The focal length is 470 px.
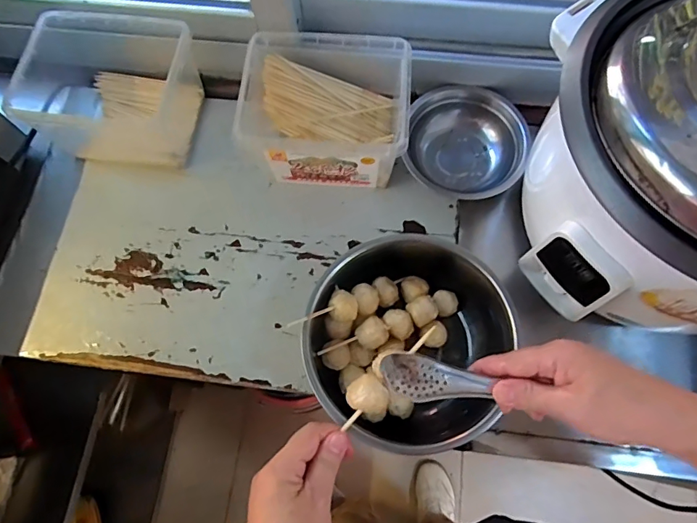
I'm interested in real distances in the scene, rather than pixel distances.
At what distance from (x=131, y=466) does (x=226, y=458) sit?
24.7cm

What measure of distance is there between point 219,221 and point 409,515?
960mm

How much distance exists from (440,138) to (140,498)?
118.5 centimetres

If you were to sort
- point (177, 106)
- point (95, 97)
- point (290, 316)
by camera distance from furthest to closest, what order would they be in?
point (95, 97) → point (177, 106) → point (290, 316)

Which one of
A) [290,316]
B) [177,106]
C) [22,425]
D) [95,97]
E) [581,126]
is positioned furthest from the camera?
[22,425]

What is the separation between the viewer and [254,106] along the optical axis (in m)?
0.569

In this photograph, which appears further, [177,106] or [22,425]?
[22,425]

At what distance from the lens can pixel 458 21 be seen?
59.2 cm

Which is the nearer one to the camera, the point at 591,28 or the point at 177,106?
the point at 591,28

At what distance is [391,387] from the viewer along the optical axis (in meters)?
0.372

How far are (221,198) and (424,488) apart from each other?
0.948m

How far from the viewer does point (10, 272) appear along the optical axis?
0.610 meters

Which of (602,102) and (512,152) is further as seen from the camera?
(512,152)

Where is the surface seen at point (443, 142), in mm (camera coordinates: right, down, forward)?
(133, -167, 653)

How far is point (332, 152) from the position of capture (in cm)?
54.5

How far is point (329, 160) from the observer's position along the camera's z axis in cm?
55.6

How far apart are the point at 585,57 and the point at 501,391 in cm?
28.8

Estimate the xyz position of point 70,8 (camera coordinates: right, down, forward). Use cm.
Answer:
(-35.0, -31.9, 58.6)

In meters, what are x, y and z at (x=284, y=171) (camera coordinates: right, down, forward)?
(-0.084, -0.119, 0.615)

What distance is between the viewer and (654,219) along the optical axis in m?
0.345

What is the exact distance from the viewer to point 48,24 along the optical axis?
1.964 ft

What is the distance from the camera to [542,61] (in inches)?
22.87

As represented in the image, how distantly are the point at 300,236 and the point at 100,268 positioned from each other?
0.263 meters
